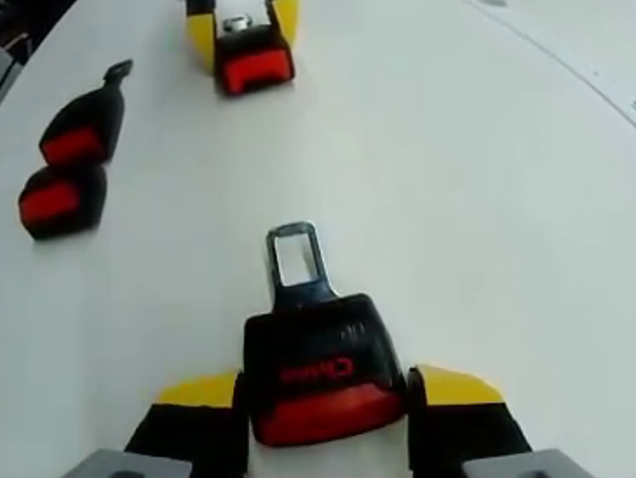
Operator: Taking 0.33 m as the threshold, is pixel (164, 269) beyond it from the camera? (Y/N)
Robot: N
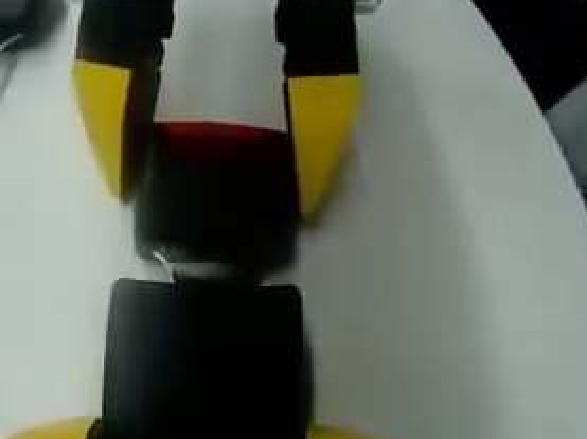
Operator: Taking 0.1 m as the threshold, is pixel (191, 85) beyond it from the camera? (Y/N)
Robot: Y
